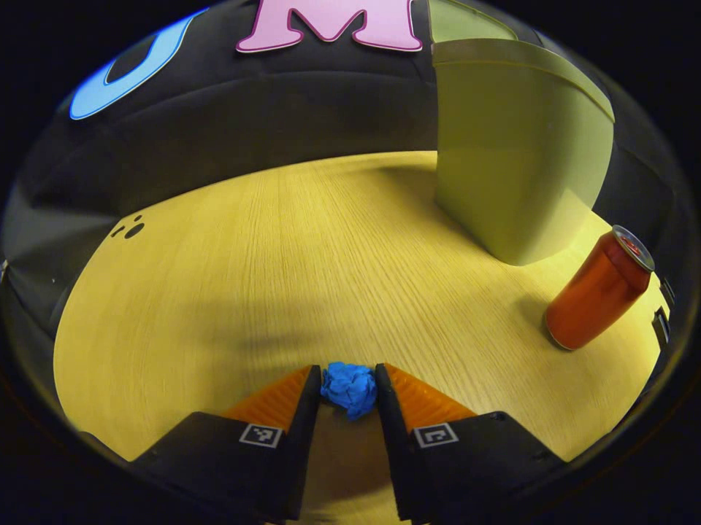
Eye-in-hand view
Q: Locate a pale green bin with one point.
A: (520, 154)
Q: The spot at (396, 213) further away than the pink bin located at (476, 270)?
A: There isn't a pink bin in this view.
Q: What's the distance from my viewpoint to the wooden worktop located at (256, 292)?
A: The camera is 19.9 cm from the wooden worktop located at (256, 292).
